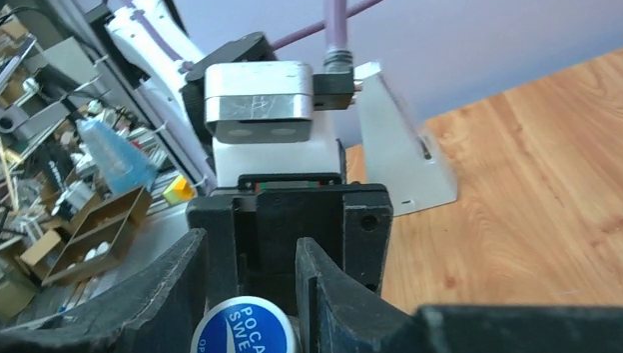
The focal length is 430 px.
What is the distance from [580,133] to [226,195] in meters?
0.534

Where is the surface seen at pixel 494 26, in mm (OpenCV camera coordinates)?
(276, -227, 686)

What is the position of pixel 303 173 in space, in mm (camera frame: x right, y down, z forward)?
(-5, -1, 205)

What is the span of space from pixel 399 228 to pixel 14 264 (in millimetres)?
2548

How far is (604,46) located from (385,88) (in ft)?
1.342

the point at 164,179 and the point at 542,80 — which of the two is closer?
the point at 542,80

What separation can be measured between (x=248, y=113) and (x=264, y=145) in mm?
40

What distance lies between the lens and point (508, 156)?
23.51 inches

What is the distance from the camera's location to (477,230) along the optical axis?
52.3 cm

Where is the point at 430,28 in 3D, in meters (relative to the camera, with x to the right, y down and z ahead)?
(0.183, -0.229, 0.691)

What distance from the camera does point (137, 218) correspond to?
0.868 m

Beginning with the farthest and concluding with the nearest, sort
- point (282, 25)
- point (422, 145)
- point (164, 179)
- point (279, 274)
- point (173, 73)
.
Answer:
point (164, 179), point (282, 25), point (422, 145), point (173, 73), point (279, 274)

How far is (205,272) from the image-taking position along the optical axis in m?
0.138

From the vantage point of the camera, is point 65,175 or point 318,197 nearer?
point 318,197

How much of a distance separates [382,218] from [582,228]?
37.6 cm

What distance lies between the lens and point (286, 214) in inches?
7.83

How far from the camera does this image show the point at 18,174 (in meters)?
3.117

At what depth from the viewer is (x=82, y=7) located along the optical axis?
676mm

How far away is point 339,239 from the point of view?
0.205 metres

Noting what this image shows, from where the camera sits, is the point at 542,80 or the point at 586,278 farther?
the point at 542,80

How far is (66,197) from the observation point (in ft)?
8.604

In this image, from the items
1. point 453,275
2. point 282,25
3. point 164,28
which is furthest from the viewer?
point 282,25

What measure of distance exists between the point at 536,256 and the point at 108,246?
732 millimetres
